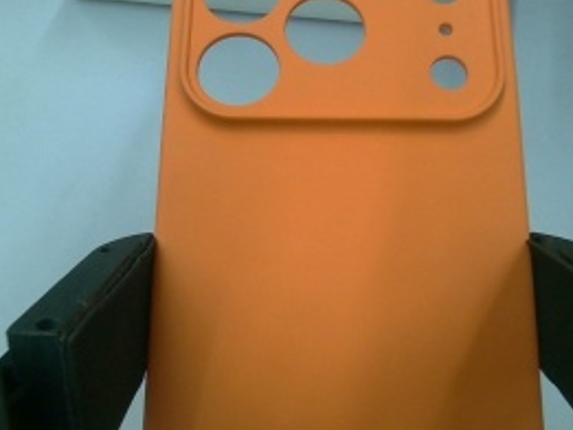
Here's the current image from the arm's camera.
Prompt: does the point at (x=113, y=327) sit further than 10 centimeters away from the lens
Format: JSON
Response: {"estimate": false}

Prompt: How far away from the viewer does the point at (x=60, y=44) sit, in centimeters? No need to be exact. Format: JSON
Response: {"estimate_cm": 30}

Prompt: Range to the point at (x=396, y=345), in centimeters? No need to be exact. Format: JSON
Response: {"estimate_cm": 8}

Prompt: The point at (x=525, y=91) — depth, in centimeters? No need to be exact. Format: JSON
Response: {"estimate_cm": 25}

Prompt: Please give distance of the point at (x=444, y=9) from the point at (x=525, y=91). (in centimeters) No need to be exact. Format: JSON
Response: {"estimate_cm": 19}

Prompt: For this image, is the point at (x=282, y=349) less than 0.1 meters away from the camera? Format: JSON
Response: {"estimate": true}

